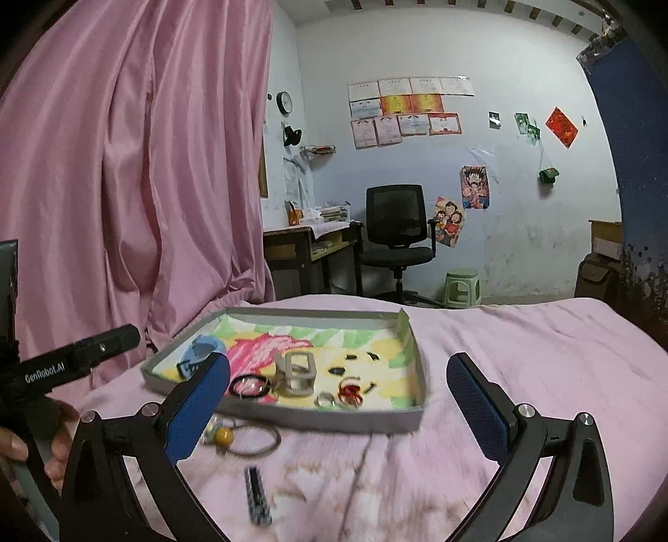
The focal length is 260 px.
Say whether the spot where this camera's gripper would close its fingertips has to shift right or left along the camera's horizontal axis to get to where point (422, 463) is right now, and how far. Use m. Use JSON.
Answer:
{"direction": "right", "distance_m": 0.072}

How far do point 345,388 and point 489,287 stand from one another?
6.954 feet

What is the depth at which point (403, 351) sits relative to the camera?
1.152 feet

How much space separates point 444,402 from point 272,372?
0.22m

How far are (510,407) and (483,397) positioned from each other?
0.01 metres

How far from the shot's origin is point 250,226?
1.03m

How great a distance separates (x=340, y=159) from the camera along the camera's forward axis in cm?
206.9

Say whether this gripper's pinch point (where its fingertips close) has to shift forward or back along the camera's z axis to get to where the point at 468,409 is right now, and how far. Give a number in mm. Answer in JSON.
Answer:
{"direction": "back", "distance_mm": 49}

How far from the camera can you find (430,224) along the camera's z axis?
1649mm

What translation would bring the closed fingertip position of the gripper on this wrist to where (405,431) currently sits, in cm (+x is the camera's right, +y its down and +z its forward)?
(6.6, 10.8, 8.0)

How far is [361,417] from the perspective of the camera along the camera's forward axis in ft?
0.69

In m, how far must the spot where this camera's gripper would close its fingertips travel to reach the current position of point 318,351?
0.26

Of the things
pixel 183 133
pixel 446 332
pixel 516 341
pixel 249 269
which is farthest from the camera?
pixel 249 269

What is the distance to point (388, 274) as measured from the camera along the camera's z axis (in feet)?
7.09

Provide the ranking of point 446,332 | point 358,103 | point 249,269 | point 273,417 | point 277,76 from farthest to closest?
point 358,103
point 277,76
point 249,269
point 446,332
point 273,417

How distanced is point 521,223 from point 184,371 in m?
2.38

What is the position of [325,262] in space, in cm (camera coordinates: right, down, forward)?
(-9.6, -16.6, 221.9)

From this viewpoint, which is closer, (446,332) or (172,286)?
(446,332)

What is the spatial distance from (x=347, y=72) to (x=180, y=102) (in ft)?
6.21

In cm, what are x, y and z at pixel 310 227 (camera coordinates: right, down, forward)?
(-10.7, -22.7, 105.4)

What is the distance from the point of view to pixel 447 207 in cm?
191.6

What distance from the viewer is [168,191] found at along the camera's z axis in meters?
0.71

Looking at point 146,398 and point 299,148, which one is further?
point 299,148

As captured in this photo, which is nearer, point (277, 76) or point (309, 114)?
point (277, 76)

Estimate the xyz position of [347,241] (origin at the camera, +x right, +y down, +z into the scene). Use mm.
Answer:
(75, -270, 1734)

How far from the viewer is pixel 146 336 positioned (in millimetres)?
574

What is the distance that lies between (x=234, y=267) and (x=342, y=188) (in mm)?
1423
